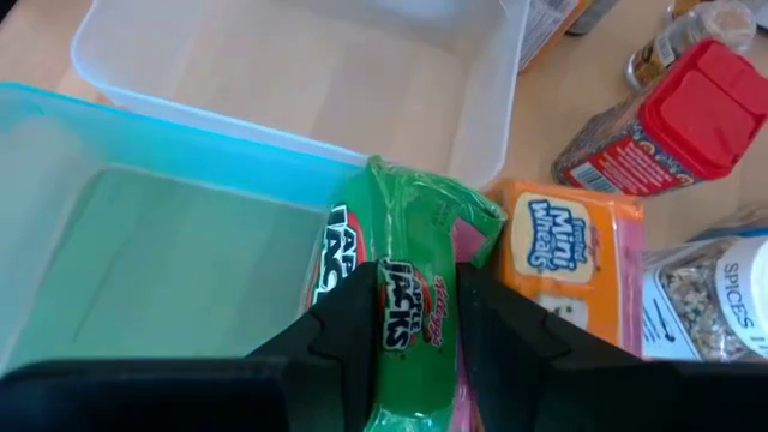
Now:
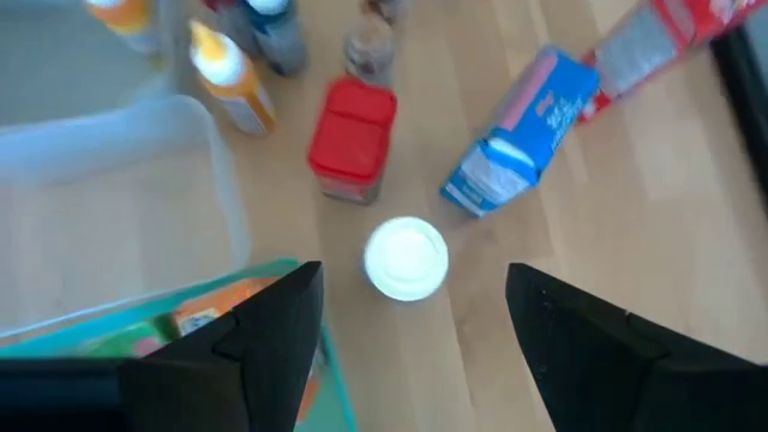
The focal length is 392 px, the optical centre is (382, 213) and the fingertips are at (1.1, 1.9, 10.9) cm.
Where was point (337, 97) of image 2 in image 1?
[712, 61]
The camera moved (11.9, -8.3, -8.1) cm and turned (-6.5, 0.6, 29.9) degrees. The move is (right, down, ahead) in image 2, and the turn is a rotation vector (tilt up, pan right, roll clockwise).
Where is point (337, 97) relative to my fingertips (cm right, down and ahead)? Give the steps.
Same point in image 1: (712, 61)
Lens distortion: small
Corrected for the turn = (712, 61) rotated by (6.5, -0.6, -29.9) degrees = (591, -147)
Shift in x = 591 - 337 = 254 px
Pixels from centre = 591 - 382 = 209 px
Depth = (focal length * move right - pixels from centre * move ahead) / shift = (392 * 11.9 - 209 * (-8.1)) / 254 = (4664.8 - (-1692.9)) / 254 = 6357.7 / 254 = 25.0 cm
Right of the camera = (x - centre x) * depth / focal length = (337 - 382) * 25.0 / 392 = -2.9 cm
Down from the camera = (y - centre y) * depth / focal length = (97 - 213) * 25.0 / 392 = -7.4 cm
Offset = (right, down, depth) - fingertips = (-2.9, -7.4, 25.0) - (1.1, 1.9, 10.9) = (-4.0, -9.3, 14.1) cm
Between the fingers? no
